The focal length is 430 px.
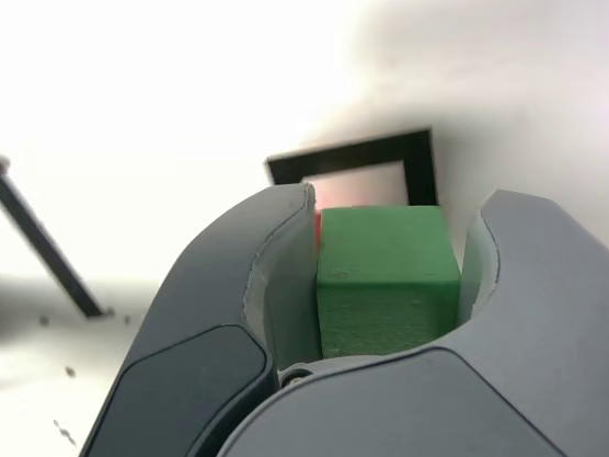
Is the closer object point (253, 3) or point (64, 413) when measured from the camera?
point (253, 3)

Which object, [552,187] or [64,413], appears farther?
[64,413]

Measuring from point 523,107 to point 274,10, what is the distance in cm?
13.8

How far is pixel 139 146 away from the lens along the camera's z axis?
259 millimetres

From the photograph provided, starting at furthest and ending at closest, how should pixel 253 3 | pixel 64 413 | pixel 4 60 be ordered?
pixel 64 413
pixel 4 60
pixel 253 3

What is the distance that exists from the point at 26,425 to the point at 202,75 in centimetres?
45.1

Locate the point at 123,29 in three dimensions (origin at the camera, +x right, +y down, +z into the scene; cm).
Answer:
(-9.4, -10.3, 22.1)

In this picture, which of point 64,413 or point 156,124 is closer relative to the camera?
point 156,124

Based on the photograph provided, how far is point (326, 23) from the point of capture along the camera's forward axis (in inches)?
8.27

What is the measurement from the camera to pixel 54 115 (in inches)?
9.97

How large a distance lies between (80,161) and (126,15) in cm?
9.8

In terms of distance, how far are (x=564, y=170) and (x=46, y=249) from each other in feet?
1.145

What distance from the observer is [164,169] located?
0.266 meters

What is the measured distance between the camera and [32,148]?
0.877 ft

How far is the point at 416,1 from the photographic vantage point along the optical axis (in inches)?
7.88

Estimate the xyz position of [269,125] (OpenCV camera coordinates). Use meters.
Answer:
(-0.019, -0.058, 0.243)

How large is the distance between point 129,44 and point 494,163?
210 millimetres

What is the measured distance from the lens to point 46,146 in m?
0.265

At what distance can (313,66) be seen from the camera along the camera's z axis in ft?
0.729

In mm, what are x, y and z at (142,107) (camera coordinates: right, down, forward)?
(-92, -69, 245)

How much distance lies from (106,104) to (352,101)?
14.0 centimetres

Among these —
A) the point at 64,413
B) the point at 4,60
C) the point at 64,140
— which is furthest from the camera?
the point at 64,413

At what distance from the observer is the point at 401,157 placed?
0.805 feet
